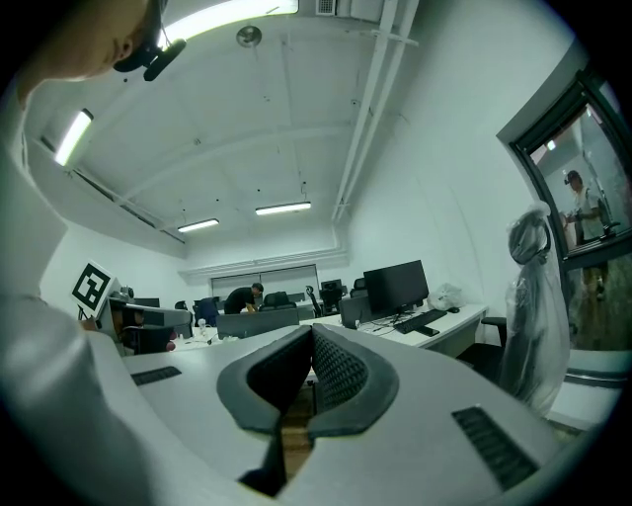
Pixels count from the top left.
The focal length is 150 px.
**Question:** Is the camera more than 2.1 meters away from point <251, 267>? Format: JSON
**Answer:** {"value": true}

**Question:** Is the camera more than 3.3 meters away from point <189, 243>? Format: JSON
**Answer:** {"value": true}

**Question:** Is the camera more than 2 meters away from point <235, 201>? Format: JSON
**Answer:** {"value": true}

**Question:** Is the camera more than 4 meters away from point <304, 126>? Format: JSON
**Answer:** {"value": false}

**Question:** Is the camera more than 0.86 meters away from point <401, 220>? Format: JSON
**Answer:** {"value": true}

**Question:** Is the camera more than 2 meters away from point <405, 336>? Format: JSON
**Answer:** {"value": false}

